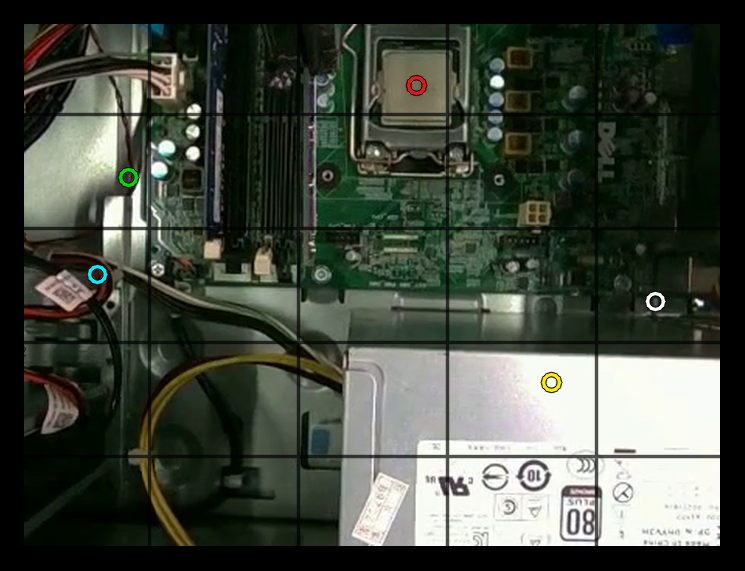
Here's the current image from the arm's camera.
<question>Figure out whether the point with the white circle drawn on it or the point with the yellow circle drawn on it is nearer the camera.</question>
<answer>The point with the yellow circle drawn on it is closer to the camera.</answer>
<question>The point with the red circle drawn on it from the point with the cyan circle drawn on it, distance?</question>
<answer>roughly 6.1 inches</answer>
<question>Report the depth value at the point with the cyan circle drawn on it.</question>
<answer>Looks like 9.7 inches.</answer>
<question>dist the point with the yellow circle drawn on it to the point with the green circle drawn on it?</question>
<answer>~8.8 inches</answer>
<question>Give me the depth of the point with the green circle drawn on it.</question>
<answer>Around 11.1 inches.</answer>
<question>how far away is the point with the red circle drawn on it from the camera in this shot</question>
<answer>10.5 inches or so.</answer>
